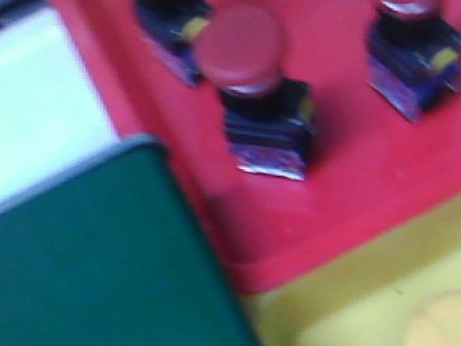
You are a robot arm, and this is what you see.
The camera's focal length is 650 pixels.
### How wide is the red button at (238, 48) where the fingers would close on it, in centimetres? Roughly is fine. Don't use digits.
Four centimetres

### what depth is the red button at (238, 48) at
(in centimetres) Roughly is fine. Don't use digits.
Twenty-six centimetres

